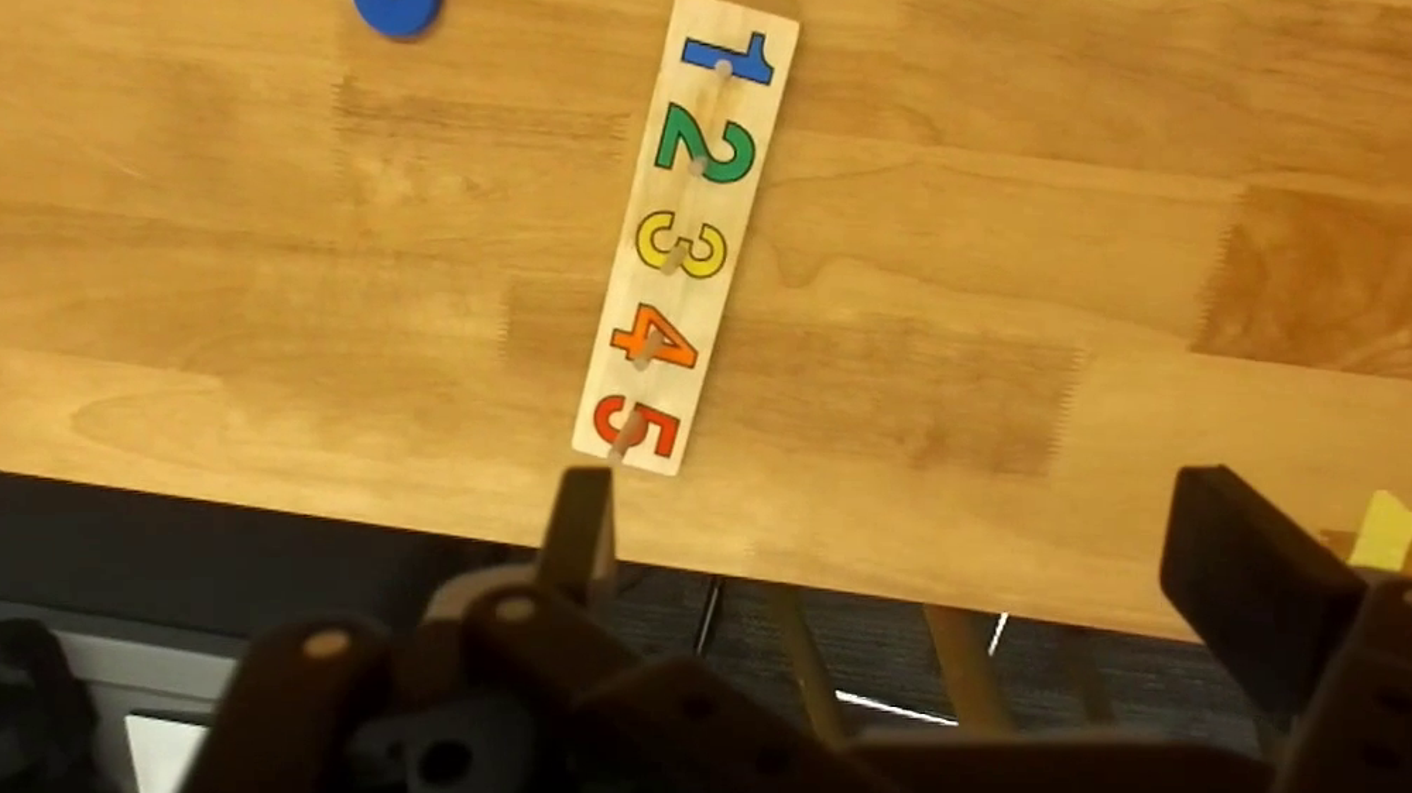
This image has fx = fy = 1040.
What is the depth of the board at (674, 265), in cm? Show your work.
Actual size ≈ 22.0 cm
Edge pixels: (625, 464), (740, 5)
Size in the image = √((740 − 625)² + (464 − 5)²) = 473 px
Distance from the camera = focal length × actual size ÷ size in the image = 1040 × 22.0 ÷ 473 = 48.4 cm
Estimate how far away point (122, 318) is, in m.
0.52
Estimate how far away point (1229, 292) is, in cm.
45.8
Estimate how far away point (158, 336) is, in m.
0.52
